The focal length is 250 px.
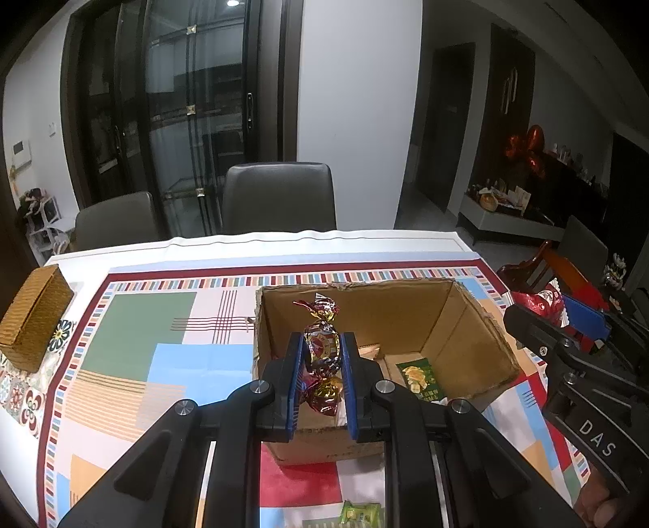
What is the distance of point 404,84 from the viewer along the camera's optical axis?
92.5cm

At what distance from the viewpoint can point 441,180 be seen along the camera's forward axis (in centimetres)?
261.9

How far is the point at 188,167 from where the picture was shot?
1.213 metres

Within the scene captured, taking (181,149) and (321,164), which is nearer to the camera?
(321,164)

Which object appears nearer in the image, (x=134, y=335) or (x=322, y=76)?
(x=134, y=335)

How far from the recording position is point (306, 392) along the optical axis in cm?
10.9

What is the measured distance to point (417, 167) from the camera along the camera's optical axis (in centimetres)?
313.8

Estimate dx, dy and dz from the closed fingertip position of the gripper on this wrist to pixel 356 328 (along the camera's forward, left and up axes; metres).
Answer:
(0.167, -0.042, -0.029)

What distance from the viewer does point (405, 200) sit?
2779mm

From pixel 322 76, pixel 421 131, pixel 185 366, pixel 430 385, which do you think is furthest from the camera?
pixel 421 131

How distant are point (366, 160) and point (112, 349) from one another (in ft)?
4.250

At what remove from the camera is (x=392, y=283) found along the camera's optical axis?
10.45 inches

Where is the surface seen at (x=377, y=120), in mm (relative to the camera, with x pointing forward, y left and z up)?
(1052, -281, 780)

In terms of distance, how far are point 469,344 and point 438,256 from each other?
373mm

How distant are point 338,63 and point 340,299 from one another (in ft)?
3.852

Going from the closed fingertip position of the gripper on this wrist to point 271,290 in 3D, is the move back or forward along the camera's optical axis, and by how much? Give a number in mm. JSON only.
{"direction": "forward", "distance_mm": 115}

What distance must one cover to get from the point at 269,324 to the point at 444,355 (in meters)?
0.231

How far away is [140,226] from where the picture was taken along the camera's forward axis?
61.1 centimetres

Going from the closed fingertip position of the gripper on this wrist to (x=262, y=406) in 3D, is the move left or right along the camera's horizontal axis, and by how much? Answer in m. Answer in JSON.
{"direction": "left", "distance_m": 0.018}

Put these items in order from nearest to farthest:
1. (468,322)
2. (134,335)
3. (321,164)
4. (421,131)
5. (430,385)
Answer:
(468,322), (430,385), (134,335), (321,164), (421,131)

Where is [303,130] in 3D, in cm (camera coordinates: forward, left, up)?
(106.5, 8.7, 70.9)

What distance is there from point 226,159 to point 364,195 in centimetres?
81.1

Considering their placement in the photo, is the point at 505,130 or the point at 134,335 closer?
the point at 134,335

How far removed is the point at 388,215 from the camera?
142.2 centimetres

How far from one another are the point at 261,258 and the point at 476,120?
2526 mm

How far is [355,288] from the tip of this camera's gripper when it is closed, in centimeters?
13.6

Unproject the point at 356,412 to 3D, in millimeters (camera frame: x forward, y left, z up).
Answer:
(67, -11, -41)
